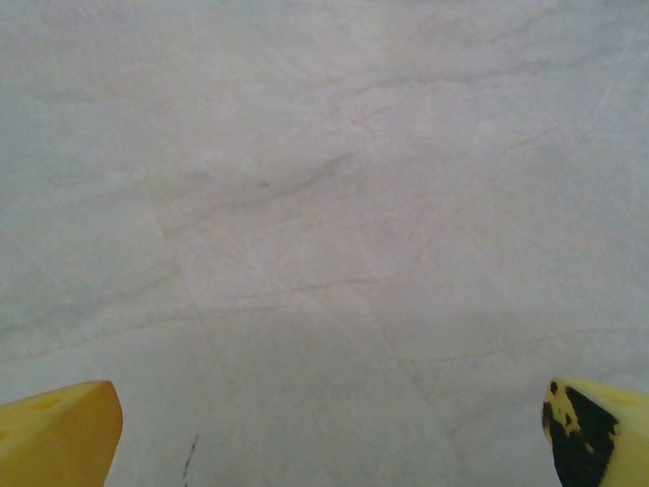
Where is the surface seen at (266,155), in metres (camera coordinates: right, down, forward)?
(-0.029, -0.044, 0.210)

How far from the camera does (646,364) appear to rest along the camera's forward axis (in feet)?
0.464

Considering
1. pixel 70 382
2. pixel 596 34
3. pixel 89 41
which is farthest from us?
pixel 89 41

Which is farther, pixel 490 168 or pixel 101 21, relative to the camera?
pixel 101 21

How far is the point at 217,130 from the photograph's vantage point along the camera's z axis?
22.4 centimetres

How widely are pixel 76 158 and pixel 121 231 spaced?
62 millimetres

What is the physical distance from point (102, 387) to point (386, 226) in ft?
0.406

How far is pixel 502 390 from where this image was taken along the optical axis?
14.0 cm

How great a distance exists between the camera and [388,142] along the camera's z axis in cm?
20.9

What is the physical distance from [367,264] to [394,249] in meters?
0.013

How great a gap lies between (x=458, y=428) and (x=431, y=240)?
0.237 ft

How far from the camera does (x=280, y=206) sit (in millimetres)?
191

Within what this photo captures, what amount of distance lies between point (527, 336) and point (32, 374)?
18.0 centimetres

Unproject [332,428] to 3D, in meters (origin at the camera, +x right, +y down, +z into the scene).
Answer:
(0.003, 0.060, 0.137)

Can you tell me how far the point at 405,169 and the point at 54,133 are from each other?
192mm

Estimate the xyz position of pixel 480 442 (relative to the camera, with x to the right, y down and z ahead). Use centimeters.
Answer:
(4.9, 6.2, 13.2)

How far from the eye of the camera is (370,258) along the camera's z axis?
0.173 m

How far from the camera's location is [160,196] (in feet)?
0.655

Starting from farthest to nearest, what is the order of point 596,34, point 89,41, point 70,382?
1. point 89,41
2. point 596,34
3. point 70,382

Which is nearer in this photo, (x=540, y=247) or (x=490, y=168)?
(x=540, y=247)

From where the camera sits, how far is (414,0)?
284mm

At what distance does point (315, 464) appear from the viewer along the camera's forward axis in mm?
132

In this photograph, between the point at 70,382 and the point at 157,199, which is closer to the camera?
the point at 70,382
